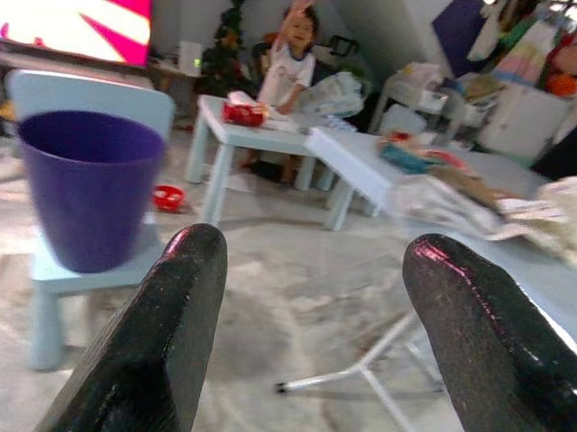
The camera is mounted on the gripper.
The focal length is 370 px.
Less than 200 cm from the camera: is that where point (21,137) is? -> yes
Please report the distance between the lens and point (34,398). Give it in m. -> 0.85 m
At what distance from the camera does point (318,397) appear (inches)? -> 41 in
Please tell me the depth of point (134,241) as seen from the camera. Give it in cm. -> 88 cm
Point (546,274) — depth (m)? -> 0.43 m
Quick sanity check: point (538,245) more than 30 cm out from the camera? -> yes
